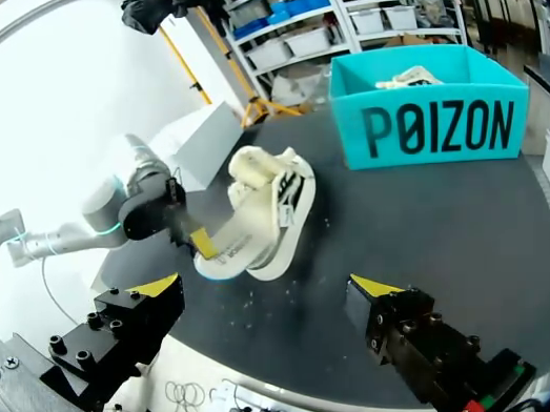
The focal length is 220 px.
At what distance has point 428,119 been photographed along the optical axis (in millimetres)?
277

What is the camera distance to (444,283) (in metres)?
0.21

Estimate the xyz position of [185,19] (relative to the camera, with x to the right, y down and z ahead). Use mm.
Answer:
(-874, -1871, 1500)

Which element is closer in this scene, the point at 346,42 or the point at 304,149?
the point at 304,149

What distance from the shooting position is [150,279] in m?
0.46

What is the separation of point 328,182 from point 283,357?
320 millimetres

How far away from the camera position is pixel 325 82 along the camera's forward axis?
6.449 feet

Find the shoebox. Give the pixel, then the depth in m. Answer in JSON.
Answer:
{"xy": [439, 126], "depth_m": 0.278}

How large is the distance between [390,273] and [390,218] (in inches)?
3.68

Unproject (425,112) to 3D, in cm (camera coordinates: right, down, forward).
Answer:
(24.1, -14.6, 27.2)

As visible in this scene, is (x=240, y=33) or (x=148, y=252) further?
(x=240, y=33)

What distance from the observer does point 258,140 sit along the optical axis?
0.68 metres

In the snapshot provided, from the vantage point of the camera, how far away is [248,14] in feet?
5.79

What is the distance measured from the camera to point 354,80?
508mm

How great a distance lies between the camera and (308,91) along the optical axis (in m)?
2.25

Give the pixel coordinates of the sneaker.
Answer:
[265,189]

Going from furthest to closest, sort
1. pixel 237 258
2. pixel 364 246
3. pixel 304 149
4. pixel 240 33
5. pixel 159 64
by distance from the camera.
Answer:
pixel 240 33
pixel 159 64
pixel 304 149
pixel 364 246
pixel 237 258

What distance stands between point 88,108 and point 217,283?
174.1 centimetres

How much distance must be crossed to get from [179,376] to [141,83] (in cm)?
226.2
